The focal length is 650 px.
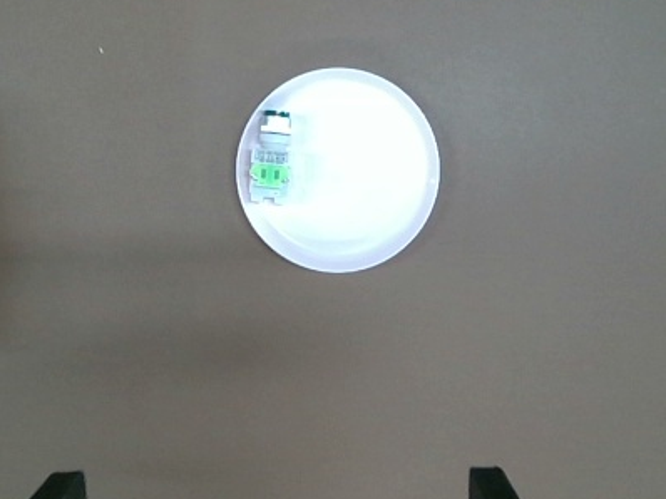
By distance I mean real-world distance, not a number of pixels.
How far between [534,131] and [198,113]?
31.0 centimetres

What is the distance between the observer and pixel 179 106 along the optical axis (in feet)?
1.95

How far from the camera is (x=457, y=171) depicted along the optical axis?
1.977ft

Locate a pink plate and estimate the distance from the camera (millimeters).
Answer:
(368, 200), 601 millimeters

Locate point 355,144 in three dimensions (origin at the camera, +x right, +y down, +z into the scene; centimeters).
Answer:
(2.0, -9.6, 59.4)

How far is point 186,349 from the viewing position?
0.62 metres

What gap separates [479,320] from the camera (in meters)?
0.62

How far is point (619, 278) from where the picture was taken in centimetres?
61.7

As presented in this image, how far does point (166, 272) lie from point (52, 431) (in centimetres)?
20.0

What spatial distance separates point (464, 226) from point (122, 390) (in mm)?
366

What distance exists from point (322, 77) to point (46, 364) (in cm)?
38.3

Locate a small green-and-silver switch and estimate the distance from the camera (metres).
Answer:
(271, 161), 0.573 metres

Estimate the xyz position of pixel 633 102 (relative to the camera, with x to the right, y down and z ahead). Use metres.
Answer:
(0.275, -0.134, 0.594)

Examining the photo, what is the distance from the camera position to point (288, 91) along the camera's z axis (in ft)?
1.91

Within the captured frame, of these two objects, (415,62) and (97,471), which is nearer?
(415,62)

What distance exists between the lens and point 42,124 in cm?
59.6

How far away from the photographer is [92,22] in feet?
1.91
